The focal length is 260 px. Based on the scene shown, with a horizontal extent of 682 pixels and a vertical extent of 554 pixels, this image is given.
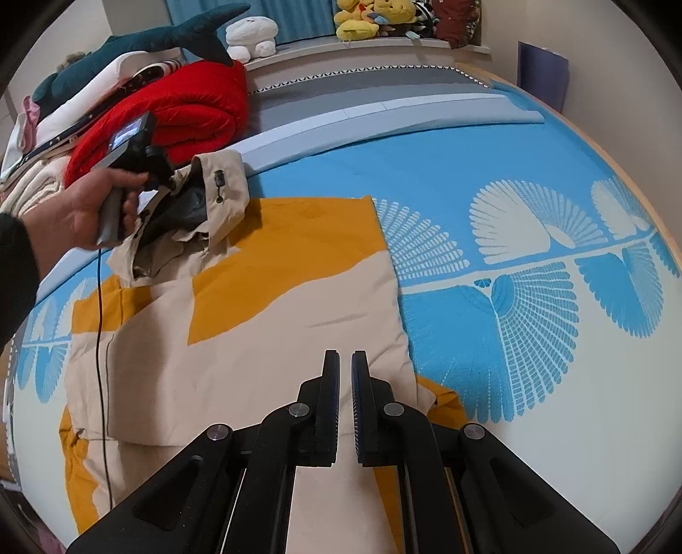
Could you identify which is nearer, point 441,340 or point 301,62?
point 441,340

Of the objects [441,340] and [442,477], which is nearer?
[442,477]

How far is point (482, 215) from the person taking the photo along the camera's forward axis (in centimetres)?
30.9

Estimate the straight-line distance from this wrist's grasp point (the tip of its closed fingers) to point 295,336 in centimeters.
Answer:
13.0

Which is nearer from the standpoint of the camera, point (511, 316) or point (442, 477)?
point (442, 477)

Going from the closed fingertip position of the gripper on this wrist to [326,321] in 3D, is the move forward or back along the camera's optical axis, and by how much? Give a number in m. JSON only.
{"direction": "forward", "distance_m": 0.124}

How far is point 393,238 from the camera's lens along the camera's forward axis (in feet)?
0.998

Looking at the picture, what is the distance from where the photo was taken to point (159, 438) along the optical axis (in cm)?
20.1

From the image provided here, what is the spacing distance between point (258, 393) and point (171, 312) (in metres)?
0.164

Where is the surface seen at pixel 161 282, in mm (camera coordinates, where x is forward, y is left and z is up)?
(318, 263, 7)

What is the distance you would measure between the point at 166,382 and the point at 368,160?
43.6 centimetres

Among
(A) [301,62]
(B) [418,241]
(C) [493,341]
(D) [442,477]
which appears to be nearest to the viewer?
(D) [442,477]

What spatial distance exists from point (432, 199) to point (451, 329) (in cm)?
19.3

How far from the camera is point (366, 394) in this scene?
9.2 cm

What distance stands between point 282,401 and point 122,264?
1.081ft

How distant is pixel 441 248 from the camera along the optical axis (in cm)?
28.7

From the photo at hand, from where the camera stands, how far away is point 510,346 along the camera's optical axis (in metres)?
0.213

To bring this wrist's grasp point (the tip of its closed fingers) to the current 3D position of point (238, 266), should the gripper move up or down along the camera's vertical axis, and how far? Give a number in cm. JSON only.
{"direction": "up", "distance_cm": 6.1}

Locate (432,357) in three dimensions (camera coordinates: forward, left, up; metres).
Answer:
(0.223, -0.082, -0.064)

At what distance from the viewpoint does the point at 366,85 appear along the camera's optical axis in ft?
2.212

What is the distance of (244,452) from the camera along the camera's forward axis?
0.065 meters

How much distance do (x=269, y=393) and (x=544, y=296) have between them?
308 mm

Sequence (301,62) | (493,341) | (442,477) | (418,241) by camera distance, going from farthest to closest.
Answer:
(301,62) > (418,241) > (493,341) > (442,477)

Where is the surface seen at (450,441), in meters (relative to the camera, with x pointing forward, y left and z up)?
(0.068, -0.034, -0.049)

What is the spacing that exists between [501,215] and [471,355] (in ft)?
0.690

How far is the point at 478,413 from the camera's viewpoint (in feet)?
0.623

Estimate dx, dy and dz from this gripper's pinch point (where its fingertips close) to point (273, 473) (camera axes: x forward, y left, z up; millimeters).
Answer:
(-75, 19, -12)
